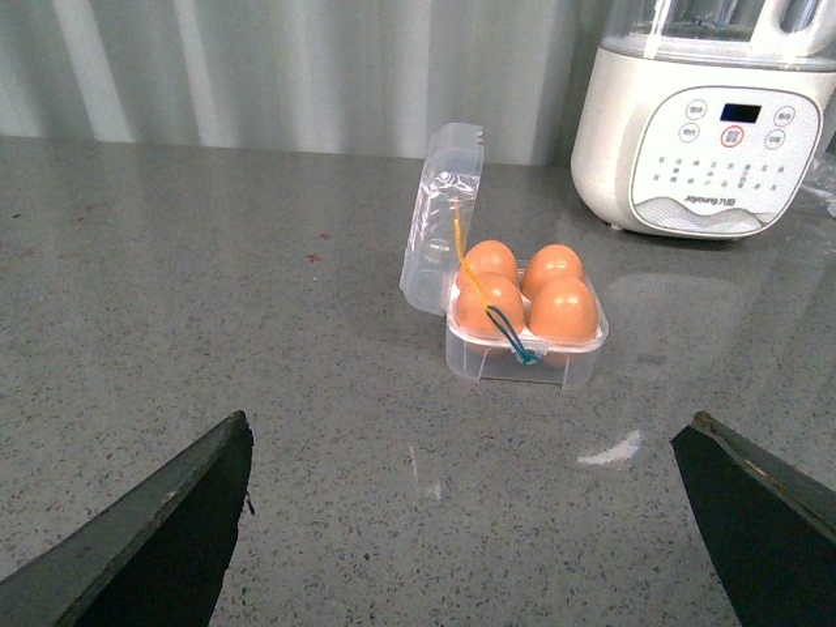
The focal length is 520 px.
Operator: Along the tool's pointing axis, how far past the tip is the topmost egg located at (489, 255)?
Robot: About 245 mm.
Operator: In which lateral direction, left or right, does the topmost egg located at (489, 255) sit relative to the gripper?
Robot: Right.
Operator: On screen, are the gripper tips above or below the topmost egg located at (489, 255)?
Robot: Below.
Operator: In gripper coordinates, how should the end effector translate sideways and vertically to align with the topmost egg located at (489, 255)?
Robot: 39 mm right; 66 mm down.
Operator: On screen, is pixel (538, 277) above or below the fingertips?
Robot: Above.
